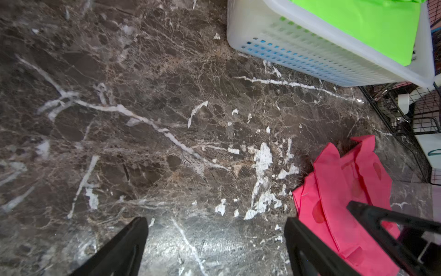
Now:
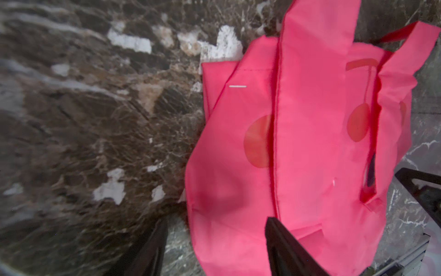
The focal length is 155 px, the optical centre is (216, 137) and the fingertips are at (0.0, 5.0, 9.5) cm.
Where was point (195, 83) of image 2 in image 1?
[252, 164]
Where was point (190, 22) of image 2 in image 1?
[251, 142]
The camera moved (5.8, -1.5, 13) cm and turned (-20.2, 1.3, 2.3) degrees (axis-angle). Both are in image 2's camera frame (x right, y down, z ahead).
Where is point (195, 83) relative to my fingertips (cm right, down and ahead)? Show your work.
Same point in image 1: (252, 164)
Lens distortion: small
Without the rotation = (252, 164) rotated by (20.2, -1.3, -2.3) degrees = (248, 107)
Shift in x = 248 - 195 = 53 px
Pixels from centre = 248 - 216 = 32 px
Depth = (focal length * move right - pixels from centre * move ahead) / shift = (155 * 5.8 - 32 * 13) / 53 = (899 - 416) / 53 = 483 / 53 = 9.1 cm
Right of the camera ≈ -1.2 cm
Down from the camera ≈ -3.0 cm
From the fingertips = (right, down, depth) - fingertips = (-1.2, -3.0, 9.1) - (0.0, 5.0, 9.5) = (-1.2, -8.0, -0.4) cm
Between the fingers? no
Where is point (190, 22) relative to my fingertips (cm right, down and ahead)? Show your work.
Same point in image 1: (251, 142)
Lens distortion: small, but non-square pixels can throw off triangulation
Estimated depth ≈ 8.2 cm
Right of the camera ≈ -1.4 cm
Down from the camera ≈ -5.7 cm
From the fingertips = (right, down, depth) - fingertips = (-1.4, -5.7, 8.2) - (0.0, 5.0, 9.5) = (-1.4, -10.7, -1.3) cm
Between the fingers? no
